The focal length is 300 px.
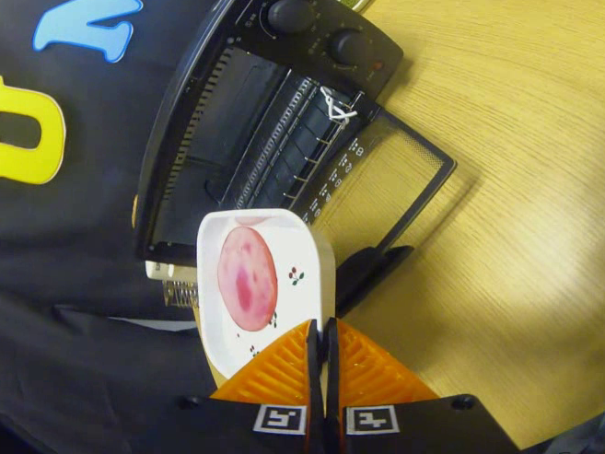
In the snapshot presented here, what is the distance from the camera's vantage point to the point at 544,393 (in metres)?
0.122

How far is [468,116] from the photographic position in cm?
19.9

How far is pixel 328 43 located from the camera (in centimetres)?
19.9

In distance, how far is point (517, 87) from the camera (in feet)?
0.527

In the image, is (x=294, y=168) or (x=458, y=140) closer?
(x=458, y=140)

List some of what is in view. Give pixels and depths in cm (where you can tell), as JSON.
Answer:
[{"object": "wooden table", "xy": [563, 168], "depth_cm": 13.7}, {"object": "white dish", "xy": [263, 284]}]

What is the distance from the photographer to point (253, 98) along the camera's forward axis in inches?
15.87

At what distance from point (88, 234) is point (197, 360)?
1.825 ft

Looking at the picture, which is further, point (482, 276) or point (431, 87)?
point (431, 87)

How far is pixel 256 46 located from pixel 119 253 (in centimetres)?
85.6

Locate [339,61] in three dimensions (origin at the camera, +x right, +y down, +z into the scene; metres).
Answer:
(0.027, -0.156, 0.212)

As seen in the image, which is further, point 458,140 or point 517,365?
point 458,140

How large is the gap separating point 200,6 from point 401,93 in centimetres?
54.6

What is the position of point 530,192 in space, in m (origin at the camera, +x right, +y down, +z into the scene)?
(0.150, -0.023, 0.157)

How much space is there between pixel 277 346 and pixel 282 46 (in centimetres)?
22.9

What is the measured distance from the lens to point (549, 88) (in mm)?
139

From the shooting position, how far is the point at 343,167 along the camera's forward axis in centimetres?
29.6

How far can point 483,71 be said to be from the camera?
18.4cm
